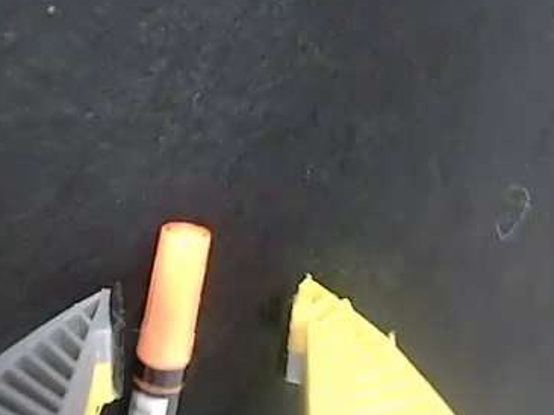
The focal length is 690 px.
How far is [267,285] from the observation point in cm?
16.0

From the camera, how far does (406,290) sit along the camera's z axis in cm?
17.9

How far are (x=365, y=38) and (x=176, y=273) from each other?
6.4cm

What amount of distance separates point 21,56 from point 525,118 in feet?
0.397

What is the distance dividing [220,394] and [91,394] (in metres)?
0.063

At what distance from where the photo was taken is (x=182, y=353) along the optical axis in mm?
141

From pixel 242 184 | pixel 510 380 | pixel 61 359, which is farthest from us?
pixel 510 380

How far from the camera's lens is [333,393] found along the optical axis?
0.332ft

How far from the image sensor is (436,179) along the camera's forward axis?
17.1 cm

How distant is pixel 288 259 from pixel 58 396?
0.071 m

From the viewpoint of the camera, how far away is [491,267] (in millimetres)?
189

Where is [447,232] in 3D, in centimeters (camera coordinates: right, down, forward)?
(4.2, 0.6, 17.8)

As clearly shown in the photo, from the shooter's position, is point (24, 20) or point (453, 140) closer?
point (24, 20)

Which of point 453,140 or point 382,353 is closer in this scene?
point 382,353

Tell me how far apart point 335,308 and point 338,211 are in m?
0.039

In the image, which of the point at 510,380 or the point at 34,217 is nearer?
the point at 34,217

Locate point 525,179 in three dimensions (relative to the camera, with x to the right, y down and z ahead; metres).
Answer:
(0.063, -0.007, 0.184)

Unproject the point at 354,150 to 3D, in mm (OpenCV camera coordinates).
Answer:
(17, -13, 158)

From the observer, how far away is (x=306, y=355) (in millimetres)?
114

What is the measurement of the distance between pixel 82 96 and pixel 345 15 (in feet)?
0.189

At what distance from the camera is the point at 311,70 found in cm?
14.6

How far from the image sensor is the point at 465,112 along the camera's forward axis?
168 mm

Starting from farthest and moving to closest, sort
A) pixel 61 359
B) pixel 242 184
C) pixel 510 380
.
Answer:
pixel 510 380
pixel 242 184
pixel 61 359
